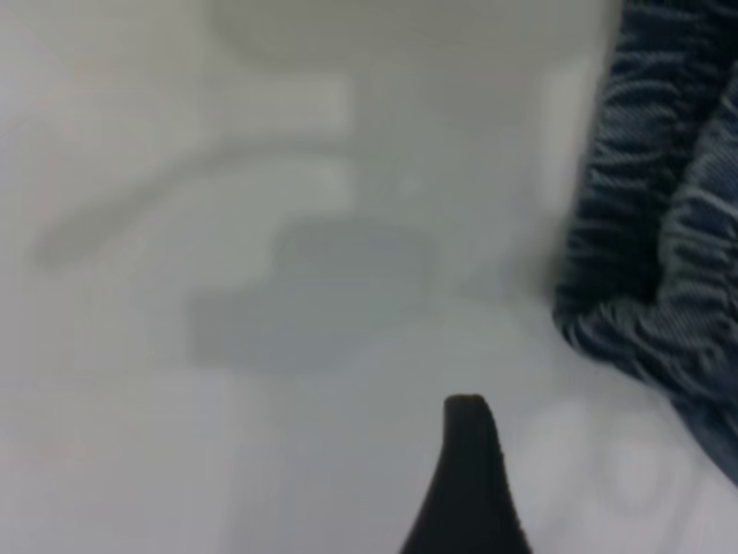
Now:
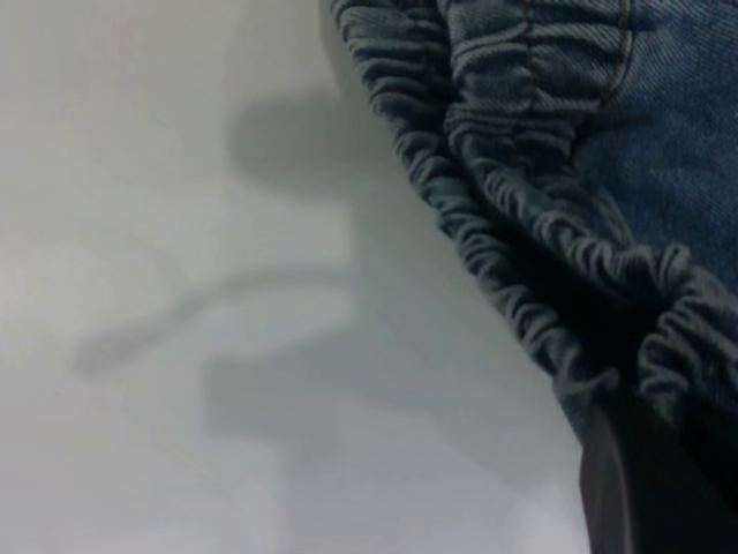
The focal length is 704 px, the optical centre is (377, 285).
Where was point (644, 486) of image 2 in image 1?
on the gripper
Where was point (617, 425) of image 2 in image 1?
on the gripper
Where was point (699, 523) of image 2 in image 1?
on the gripper
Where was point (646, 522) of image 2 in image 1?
on the gripper
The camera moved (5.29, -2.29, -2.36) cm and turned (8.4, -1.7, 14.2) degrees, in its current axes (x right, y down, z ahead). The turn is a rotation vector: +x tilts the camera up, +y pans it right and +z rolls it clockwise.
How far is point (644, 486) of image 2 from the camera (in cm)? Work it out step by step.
Match in image 1: it moves with the camera, so can't triangulate
Depth ≈ 9.3 cm
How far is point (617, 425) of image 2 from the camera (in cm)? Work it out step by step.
Match in image 1: it moves with the camera, so can't triangulate
Depth ≈ 11.0 cm
